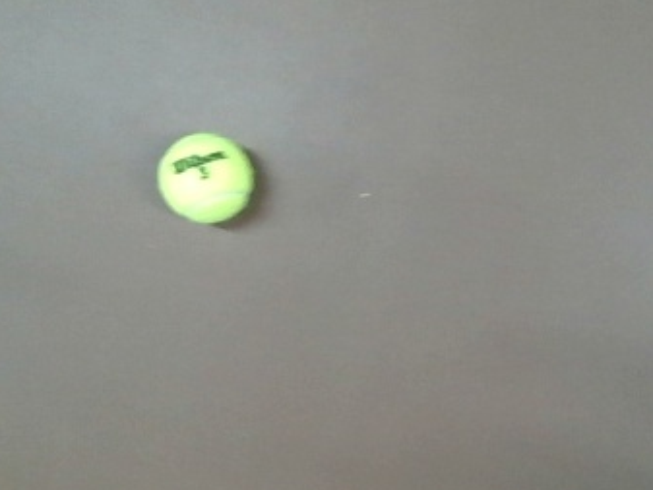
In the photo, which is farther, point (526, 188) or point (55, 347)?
point (55, 347)

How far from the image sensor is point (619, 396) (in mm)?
592

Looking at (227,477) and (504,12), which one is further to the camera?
(227,477)

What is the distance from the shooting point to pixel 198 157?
0.571 metres

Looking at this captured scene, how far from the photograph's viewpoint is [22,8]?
64.0cm

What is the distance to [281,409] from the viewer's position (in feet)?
2.058

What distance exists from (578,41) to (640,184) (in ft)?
0.401

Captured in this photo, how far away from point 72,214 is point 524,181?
0.372 metres

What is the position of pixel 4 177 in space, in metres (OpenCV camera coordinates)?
(-0.268, -0.055, 0.648)

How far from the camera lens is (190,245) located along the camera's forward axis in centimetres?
63.1

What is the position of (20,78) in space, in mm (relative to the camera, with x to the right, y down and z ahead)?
(-250, -135, 643)

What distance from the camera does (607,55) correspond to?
1.917ft

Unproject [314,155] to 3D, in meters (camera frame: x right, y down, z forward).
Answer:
(-0.009, -0.071, 0.616)

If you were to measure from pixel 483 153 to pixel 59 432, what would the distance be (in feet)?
1.412

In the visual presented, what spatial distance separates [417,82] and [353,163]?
8.1cm

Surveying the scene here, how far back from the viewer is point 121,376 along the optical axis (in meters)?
0.643

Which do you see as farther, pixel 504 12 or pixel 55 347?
pixel 55 347

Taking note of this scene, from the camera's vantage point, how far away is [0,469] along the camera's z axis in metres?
0.660

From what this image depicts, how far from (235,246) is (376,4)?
0.732 ft

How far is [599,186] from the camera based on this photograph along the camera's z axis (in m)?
0.589

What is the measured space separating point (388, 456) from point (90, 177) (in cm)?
34.0
